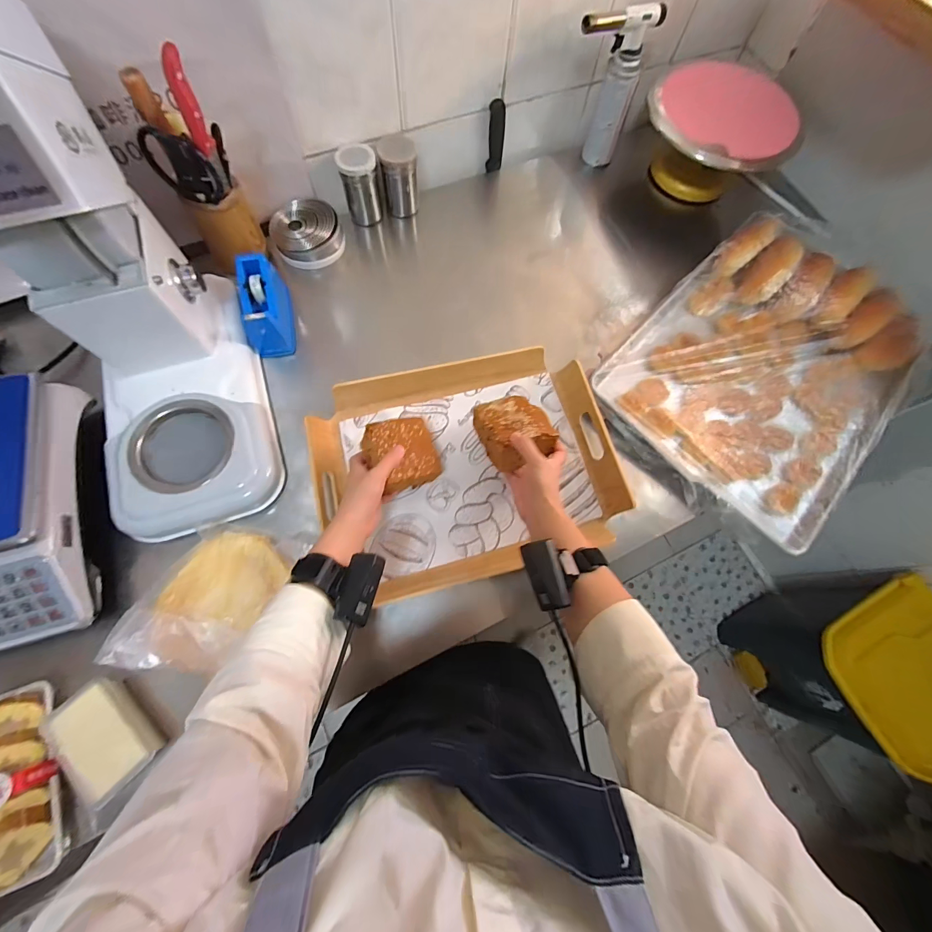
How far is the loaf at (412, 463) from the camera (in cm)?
54.9
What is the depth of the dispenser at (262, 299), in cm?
64.1
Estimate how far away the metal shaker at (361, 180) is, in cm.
72.1
